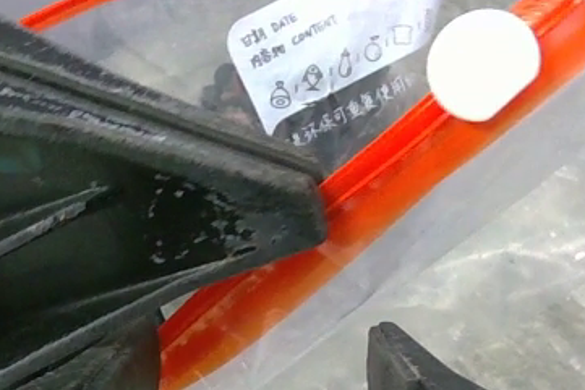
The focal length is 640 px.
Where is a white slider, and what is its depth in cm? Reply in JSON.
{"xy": [482, 65], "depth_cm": 9.2}
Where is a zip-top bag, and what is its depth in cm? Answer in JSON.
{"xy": [308, 18], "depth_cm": 31.1}
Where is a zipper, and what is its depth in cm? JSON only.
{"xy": [405, 164], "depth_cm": 10.5}
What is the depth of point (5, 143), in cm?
10.3
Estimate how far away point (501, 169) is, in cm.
10.5
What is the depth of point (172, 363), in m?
0.142
